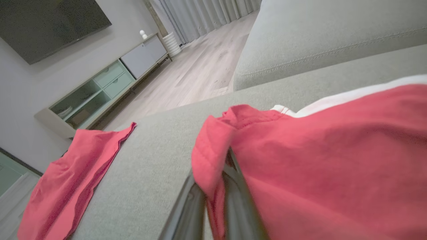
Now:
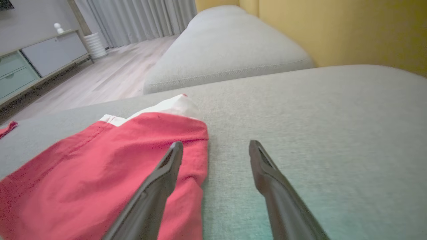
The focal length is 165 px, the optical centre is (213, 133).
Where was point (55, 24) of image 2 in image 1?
[140, 31]
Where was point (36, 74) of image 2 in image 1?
[132, 77]
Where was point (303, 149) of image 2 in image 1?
out of view
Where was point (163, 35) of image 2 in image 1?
[230, 20]
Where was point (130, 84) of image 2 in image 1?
[206, 76]
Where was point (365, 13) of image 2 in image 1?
out of view
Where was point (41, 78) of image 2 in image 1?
[136, 79]
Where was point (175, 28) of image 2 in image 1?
[242, 10]
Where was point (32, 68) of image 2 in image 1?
[129, 72]
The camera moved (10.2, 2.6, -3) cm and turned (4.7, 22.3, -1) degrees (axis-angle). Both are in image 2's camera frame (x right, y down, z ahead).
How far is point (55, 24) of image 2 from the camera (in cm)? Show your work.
Same point in image 1: (140, 31)
Lens distortion: too large to triangulate
Depth by eye ≈ 211.6 cm
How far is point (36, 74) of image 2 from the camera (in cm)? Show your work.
Same point in image 1: (132, 77)
Lens distortion: too large to triangulate
Depth by eye ≈ 169.5 cm
